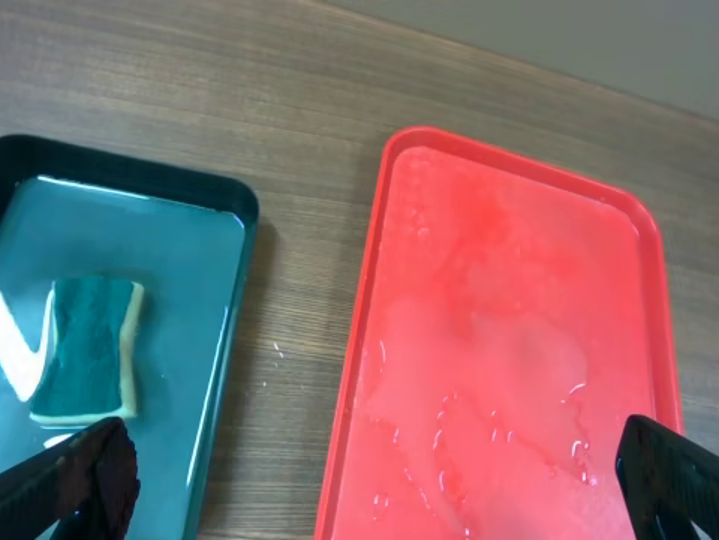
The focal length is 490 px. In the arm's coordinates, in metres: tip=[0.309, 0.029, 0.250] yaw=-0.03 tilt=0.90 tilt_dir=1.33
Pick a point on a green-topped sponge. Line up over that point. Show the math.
Green-topped sponge: at (84, 395)
Spot straight below the gripper: (274, 472)
Gap right in the picture ≈ -0.119 m
Gap up in the picture ≈ 0.038 m
Picture right, in the arm's axes = (cos(yaw), sin(yaw)) = (cos(-0.03), sin(-0.03)) = (1.000, -0.030)
Picture up, in the arm's axes = (-sin(yaw), cos(yaw)) = (0.030, 1.000)
Move = gap right · picture right + gap up · picture up = -0.119 · (1.000, -0.030) + 0.038 · (0.030, 1.000) = (-0.118, 0.042) m
Target = tip + move = (0.309, 0.029) + (-0.118, 0.042) = (0.191, 0.071) m
Distance to move = √((-0.118)² + 0.042²) = 0.125 m
Lined up before the move (within 0.02 m)? 0.125 ≥ 0.02, so no
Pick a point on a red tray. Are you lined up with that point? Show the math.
Red tray: at (511, 354)
Spot straight below the gripper: (274, 472)
Gap right in the picture ≈ 0.187 m
Gap up in the picture ≈ 0.095 m
Picture right, in the arm's axes = (cos(yaw), sin(yaw)) = (cos(-0.03), sin(-0.03)) = (1.000, -0.030)
Picture up, in the arm's axes = (-sin(yaw), cos(yaw)) = (0.030, 1.000)
Move = gap right · picture right + gap up · picture up = 0.187 · (1.000, -0.030) + 0.095 · (0.030, 1.000) = (0.190, 0.089) m
Target = tip + move = (0.309, 0.029) + (0.190, 0.089) = (0.499, 0.118) m
Distance to move = √(0.190² + 0.089²) = 0.210 m
Lined up (within 0.02 m)? 0.210 ≥ 0.02, so no
